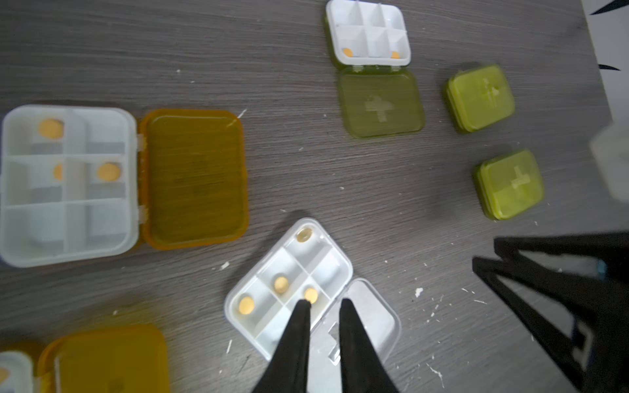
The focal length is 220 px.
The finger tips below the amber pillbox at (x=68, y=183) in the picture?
yes
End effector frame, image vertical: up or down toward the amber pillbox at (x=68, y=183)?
up
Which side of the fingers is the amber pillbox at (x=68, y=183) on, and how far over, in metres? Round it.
0.16 to the left
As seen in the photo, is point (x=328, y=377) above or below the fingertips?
below
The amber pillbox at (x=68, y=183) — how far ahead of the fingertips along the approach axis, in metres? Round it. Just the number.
0.06
